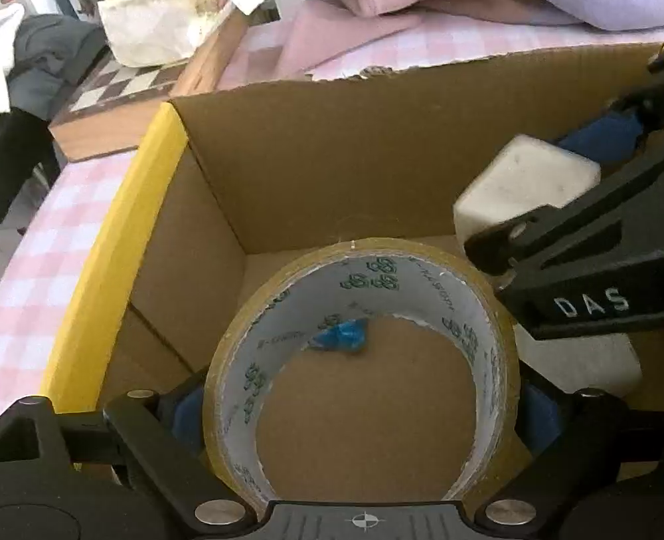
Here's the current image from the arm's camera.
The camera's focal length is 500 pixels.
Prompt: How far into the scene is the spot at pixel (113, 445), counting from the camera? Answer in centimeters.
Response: 8.8 centimeters

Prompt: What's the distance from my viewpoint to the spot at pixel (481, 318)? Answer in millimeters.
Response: 125 millimeters

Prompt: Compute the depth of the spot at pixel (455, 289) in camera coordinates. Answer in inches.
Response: 5.2 inches

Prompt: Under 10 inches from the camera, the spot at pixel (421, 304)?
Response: yes

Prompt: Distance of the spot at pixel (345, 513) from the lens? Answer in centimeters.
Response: 6.2 centimeters

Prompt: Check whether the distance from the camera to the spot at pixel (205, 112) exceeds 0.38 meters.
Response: no

